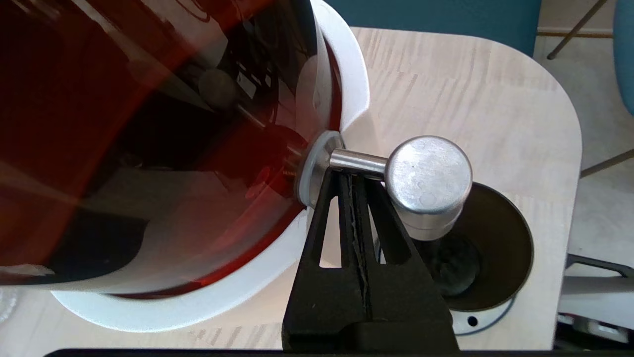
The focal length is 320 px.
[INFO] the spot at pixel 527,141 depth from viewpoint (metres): 0.355
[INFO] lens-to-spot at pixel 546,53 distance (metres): 1.103
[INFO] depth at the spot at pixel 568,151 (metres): 0.339
